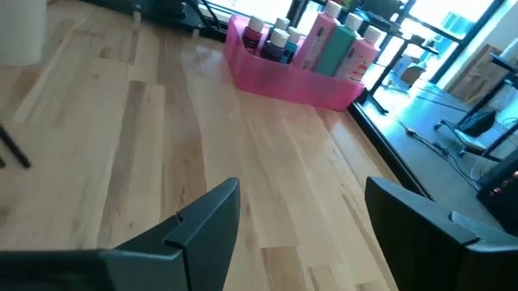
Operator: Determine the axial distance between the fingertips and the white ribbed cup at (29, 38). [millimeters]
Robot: 226
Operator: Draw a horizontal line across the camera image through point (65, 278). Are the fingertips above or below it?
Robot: Above.
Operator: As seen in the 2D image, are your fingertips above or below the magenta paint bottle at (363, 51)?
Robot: Below.
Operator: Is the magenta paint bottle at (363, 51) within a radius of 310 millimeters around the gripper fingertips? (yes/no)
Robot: No.
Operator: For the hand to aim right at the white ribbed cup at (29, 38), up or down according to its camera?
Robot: up
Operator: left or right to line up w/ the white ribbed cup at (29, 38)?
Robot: left
